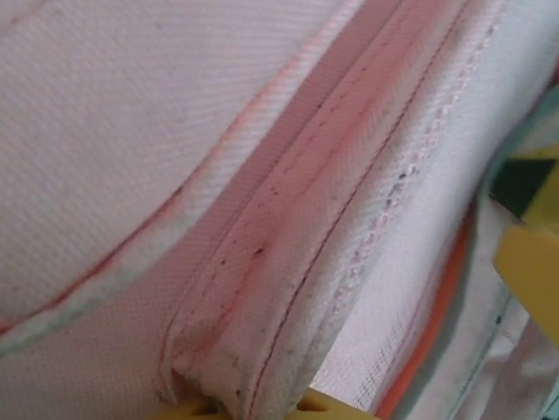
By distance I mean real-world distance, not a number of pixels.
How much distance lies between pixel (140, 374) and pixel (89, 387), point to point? Just about 0.9 cm.
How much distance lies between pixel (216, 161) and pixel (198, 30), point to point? Just about 1.9 cm.
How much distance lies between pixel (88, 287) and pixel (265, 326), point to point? Just about 2.7 cm.
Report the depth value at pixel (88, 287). 6.7 cm.
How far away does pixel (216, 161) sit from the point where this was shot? 7.6 cm or so.
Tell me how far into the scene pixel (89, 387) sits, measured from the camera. Roughly 7.7 cm.
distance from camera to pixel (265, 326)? Approximately 7.3 cm.
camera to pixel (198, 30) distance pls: Approximately 6.8 cm.
